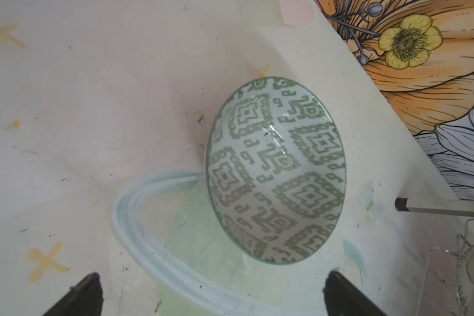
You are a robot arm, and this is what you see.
- How far from the tips of my gripper is the grey-green patterned bowl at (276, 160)? Give it in inches.
- 5.5 inches
